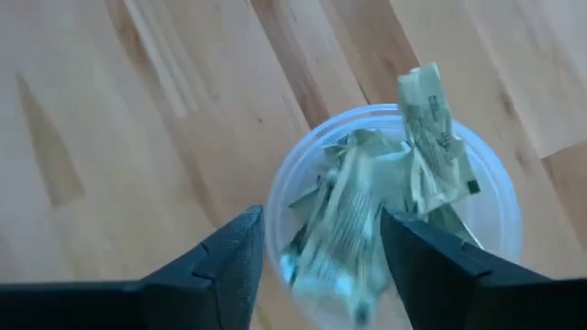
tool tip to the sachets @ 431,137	55 mm
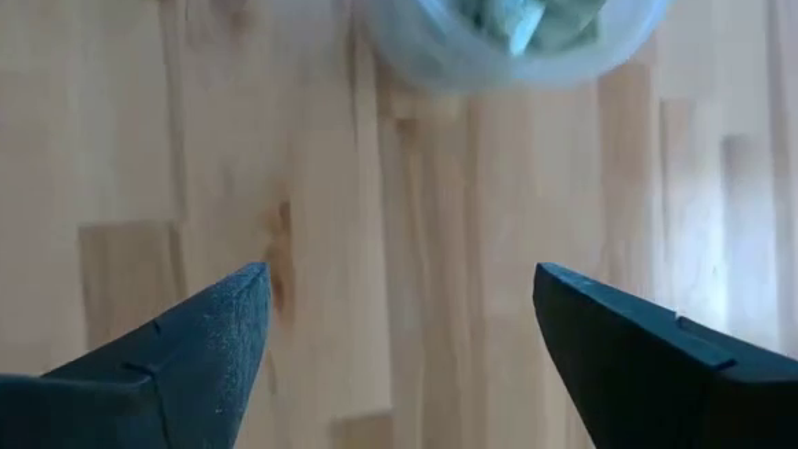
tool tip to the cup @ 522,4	106 mm
